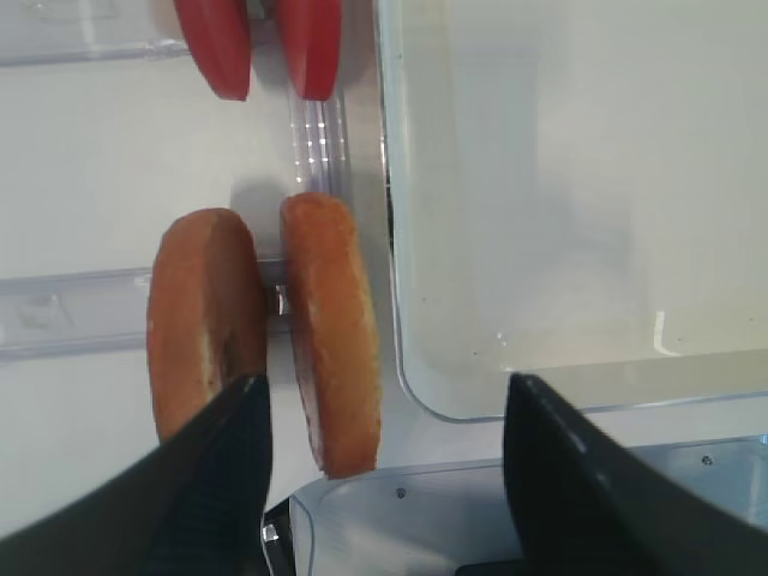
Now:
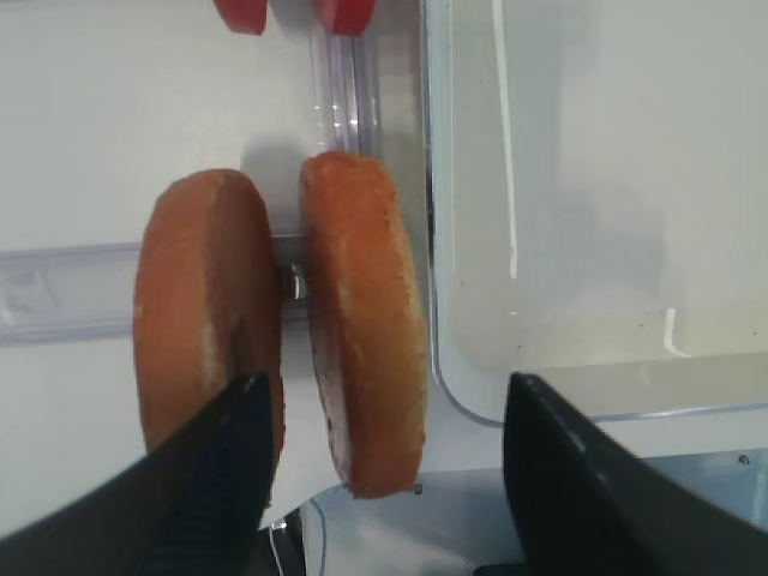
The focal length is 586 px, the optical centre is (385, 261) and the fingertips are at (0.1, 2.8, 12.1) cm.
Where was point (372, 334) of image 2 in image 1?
[336, 341]
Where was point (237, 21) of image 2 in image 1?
[223, 90]
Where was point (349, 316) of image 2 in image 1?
[317, 326]
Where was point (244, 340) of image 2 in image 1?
[235, 347]
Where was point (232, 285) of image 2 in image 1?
[225, 303]
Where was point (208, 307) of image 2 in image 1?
[205, 322]
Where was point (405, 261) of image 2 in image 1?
[361, 282]
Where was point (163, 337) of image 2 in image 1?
[170, 346]
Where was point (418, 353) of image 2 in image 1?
[372, 355]
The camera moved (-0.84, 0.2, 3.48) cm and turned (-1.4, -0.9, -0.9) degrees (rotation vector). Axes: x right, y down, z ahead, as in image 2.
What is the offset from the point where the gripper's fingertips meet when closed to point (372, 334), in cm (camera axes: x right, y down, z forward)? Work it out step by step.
In image 1: (336, 341)
Lens distortion: small
Without the rotation = (336, 341) rotated by (1.4, 0.9, 0.9) degrees = (344, 326)
Disparity in x = 344 − 372 = -28 px
Pixels from centre = 344 − 385 = -41 px
Depth = (focal length × move right − pixels from centre × move ahead) / disparity = (586 × (-0.84) − (-41) × 3.48) / (-28) = (-492.24 − (-142.68)) / (-28) = -349.56 / (-28) = 12.5 cm
Right of the camera = (x − centre x) × depth / focal length = (372 − 385) × 12.5 / 586 = -0.3 cm
Down from the camera = (y − centre y) × depth / focal length = (334 − 261) × 12.5 / 586 = 1.6 cm
From the fingertips = (right, down, depth) − fingertips = (-0.3, 1.6, 12.5) − (0.1, 2.8, 12.1) = (-0.4, -1.2, 0.4) cm
Would closing now pinch that exact spot? maybe
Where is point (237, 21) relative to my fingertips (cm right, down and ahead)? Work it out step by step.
In image 1: (223, 90)
Lens distortion: small
Without the rotation = (223, 90) rotated by (1.4, 0.9, 0.9) degrees = (235, 73)
Disparity in y = 73 − 21 = 52 px
Pixels from centre = 73 − 261 = -188 px
Depth = (focal length × move down − pixels from centre × move ahead) / disparity = (586 × 0.2 − (-188) × 3.48) / 52 = (117.2 − (-654.24)) / 52 = 771.44 / 52 = 14.8 cm
Right of the camera = (x − centre x) × depth / focal length = (237 − 385) × 14.8 / 586 = -3.7 cm
Down from the camera = (y − centre y) × depth / focal length = (21 − 261) × 14.8 / 586 = -6.1 cm
From the fingertips = (right, down, depth) − fingertips = (-3.7, -6.1, 14.8) − (0.1, 2.8, 12.1) = (-3.8, -8.9, 2.7) cm
Would closing now pinch that exact spot? no
